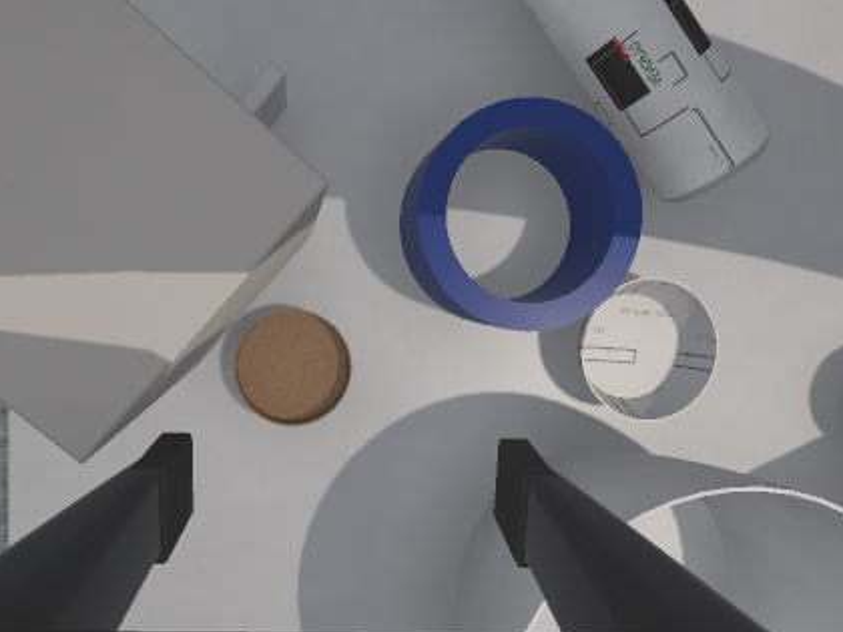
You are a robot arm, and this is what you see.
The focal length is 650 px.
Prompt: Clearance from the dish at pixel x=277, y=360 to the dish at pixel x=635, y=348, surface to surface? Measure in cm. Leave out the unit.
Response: 11.0

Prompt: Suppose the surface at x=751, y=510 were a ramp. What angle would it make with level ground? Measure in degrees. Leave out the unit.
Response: 81

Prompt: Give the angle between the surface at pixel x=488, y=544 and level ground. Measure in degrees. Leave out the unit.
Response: 81

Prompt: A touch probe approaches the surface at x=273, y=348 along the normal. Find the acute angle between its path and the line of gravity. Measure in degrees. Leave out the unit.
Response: 0

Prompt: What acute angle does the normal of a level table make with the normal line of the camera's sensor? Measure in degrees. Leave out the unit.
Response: 12

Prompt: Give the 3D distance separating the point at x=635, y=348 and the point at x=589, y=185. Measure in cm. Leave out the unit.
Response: 9.0

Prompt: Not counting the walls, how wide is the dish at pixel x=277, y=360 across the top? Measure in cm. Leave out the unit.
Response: 5.4

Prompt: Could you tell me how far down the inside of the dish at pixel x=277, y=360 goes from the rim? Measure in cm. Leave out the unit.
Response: 0.9

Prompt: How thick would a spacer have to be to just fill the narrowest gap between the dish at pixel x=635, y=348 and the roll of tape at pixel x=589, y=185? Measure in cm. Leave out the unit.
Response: 0.7

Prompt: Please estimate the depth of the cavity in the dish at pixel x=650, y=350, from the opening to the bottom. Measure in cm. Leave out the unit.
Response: 2.1

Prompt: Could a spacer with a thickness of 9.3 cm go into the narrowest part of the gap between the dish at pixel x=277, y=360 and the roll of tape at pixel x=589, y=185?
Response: no

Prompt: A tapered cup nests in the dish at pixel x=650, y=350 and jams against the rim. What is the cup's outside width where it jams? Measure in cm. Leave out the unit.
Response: 6.8

